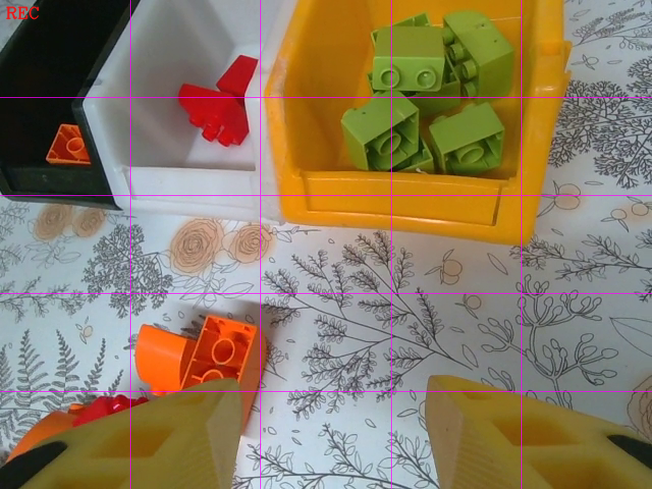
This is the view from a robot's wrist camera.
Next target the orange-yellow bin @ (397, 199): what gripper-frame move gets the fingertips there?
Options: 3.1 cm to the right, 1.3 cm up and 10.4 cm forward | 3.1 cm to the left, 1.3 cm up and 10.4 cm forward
3.1 cm to the right, 1.3 cm up and 10.4 cm forward
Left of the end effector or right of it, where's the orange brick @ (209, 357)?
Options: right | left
left
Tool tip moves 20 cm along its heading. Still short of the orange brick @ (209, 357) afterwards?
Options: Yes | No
No
